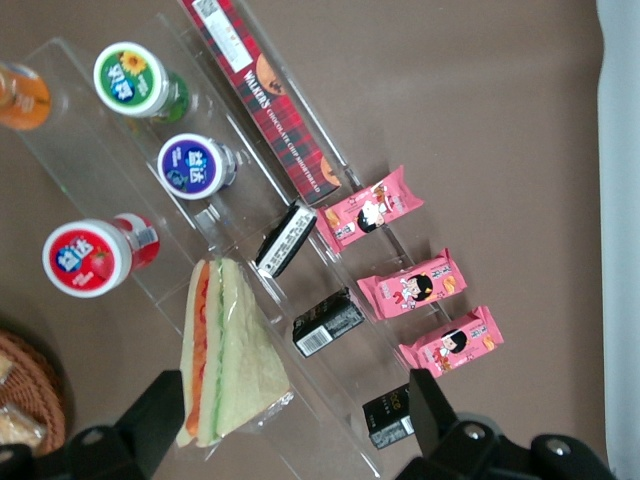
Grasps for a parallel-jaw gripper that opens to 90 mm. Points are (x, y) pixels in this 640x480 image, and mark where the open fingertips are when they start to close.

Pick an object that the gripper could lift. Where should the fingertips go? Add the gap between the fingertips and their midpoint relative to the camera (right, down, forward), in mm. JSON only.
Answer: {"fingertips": [[393, 253], [412, 314]], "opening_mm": 86, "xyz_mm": [100, 55, 489]}

